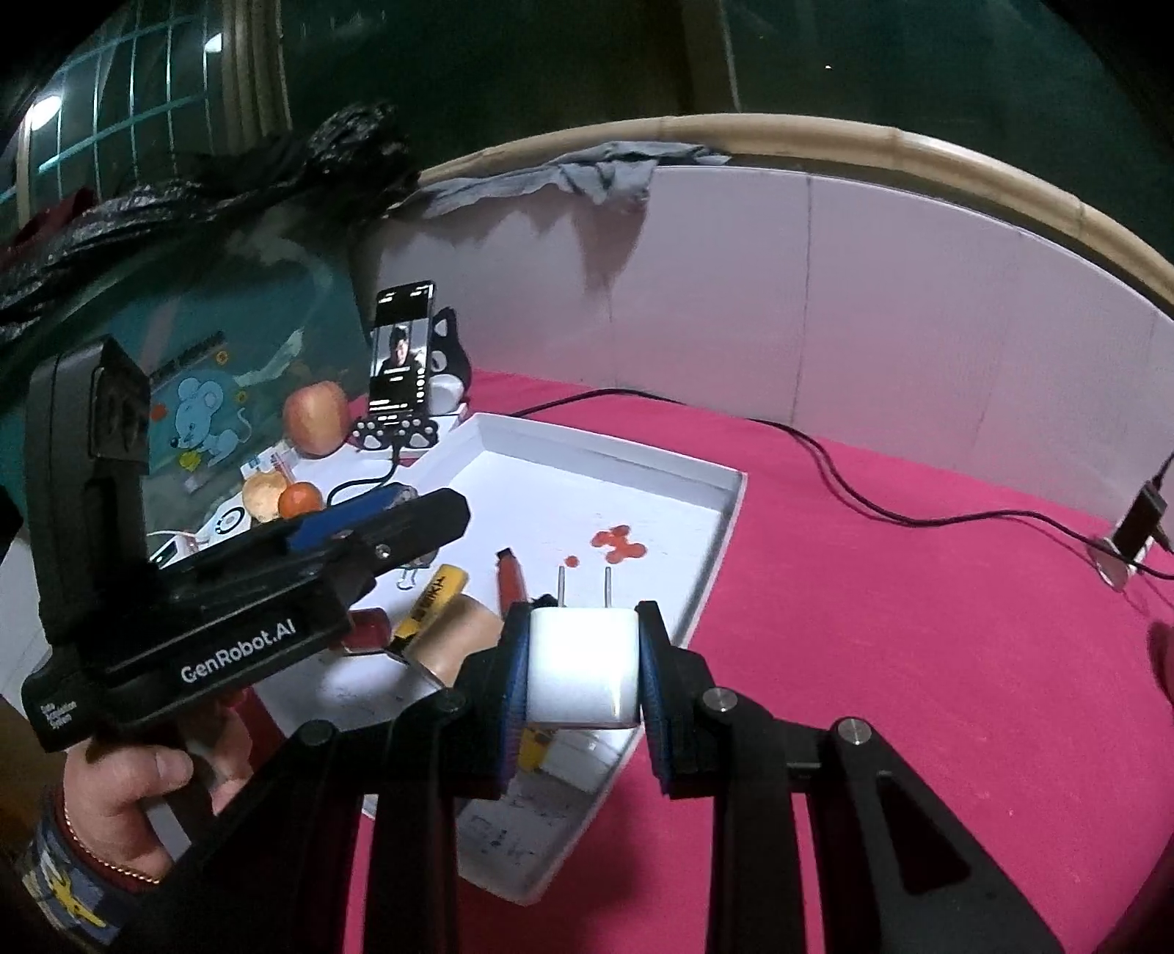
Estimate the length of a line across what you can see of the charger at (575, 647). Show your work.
True size ≈ 2.6 cm
Edge pixels: (529, 647), (638, 647)
Size in the image = 638 - 529 = 109 px
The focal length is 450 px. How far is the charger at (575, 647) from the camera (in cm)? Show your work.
Distance from the camera = focal length · true size / size in the image = 450 · 2.6 / 109 = 10.7 cm
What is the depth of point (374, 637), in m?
0.258
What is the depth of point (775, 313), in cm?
35.8
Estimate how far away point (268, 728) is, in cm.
21.7
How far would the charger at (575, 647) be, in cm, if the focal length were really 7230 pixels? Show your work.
Distance from the camera = focal length · true size / size in the image = 7230 · 2.6 / 109 = 172.5 cm
